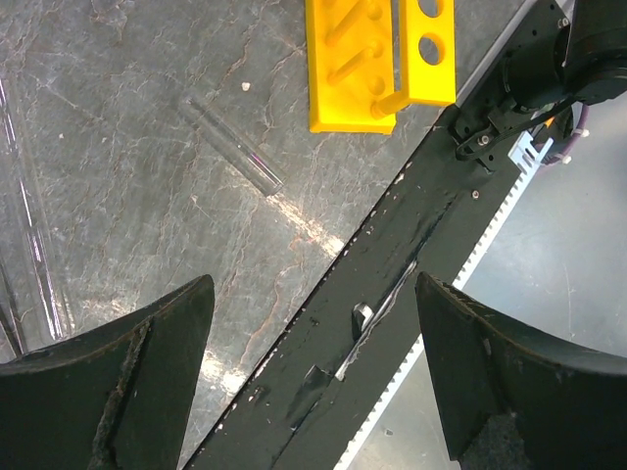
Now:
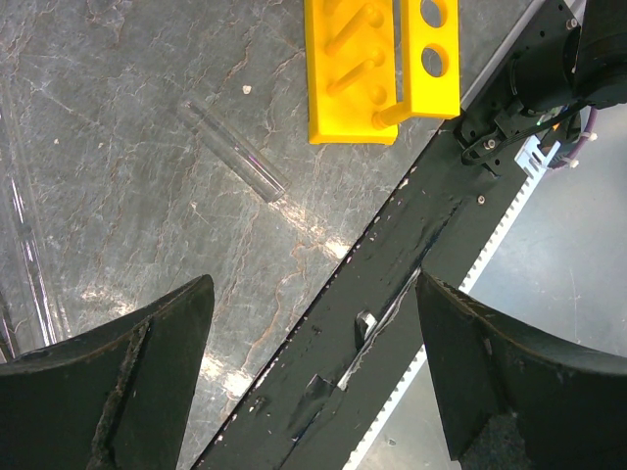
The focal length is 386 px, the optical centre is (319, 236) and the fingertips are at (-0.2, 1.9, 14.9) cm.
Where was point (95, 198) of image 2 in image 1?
[98, 191]
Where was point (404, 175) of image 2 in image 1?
[399, 170]
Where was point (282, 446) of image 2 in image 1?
[281, 435]
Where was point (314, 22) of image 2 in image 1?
[315, 14]
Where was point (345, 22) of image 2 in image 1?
[345, 13]
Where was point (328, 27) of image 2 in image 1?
[329, 19]
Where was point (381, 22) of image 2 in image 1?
[379, 14]
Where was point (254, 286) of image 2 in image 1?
[253, 278]
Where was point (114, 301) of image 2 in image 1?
[116, 291]
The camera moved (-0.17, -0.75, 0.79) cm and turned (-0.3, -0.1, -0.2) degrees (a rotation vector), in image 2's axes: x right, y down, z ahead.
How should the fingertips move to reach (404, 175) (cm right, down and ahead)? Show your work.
Match in image 1: (399, 170)
Lens distortion: small
Without the rotation = (399, 170) rotated by (0.3, 0.1, 0.2) degrees = (400, 168)
Disparity in y = 168 - 175 = -7 px, too small to triangulate
Estimated depth ≈ 35.2 cm
Right of the camera = (x - centre x) * depth / focal length = (404 - 319) * 35.2 / 386 = 7.8 cm
Down from the camera = (y - centre y) * depth / focal length = (175 - 236) * 35.2 / 386 = -5.6 cm
Offset = (right, down, depth) - fingertips = (7.8, -5.6, 35.2) - (-0.2, 1.9, 14.9) = (8.0, -7.5, 20.3) cm
Between the fingers? no
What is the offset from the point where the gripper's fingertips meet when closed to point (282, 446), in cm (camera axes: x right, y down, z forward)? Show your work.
Match in image 1: (281, 435)
Lens distortion: small
Without the rotation = (281, 435) rotated by (0.3, 0.1, 0.2) degrees = (281, 432)
Disparity in y = 432 - 446 = -14 px
Pixels from centre = 432 - 236 = 196 px
Depth = (focal length * move down - pixels from centre * move ahead) / disparity = (386 * (-0.75) - 196 * 0.79) / (-14) = (-289.5 - 154.84) / (-14) = -444.34 / (-14) = 31.7 cm
Right of the camera ≈ -3.1 cm
Down from the camera ≈ 17.4 cm
Offset = (right, down, depth) - fingertips = (-3.1, 17.4, 31.7) - (-0.2, 1.9, 14.9) = (-2.9, 15.5, 16.8) cm
Between the fingers? no
